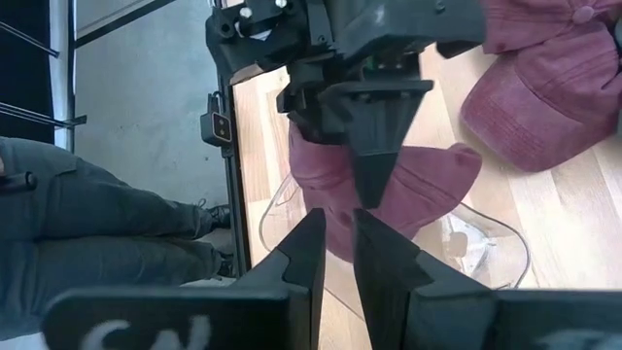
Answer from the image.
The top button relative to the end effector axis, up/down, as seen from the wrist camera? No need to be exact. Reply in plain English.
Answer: According to the wrist camera, the top button sits relative to the claw's center line at 10 cm up.
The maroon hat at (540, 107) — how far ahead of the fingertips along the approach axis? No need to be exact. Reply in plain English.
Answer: Only counting the approach direction, the maroon hat at (540, 107) is forward of the fingertip plane by 26 cm.
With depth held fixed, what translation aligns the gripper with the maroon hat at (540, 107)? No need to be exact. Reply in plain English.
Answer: You point straight at the maroon hat at (540, 107) after moving 25 cm to the right and 0 cm up.
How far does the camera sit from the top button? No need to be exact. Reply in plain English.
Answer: Relative to the camera, the top button sits at a depth of 33 cm.
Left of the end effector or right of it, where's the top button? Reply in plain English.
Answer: The lateral correction needed for the top button is to the right.
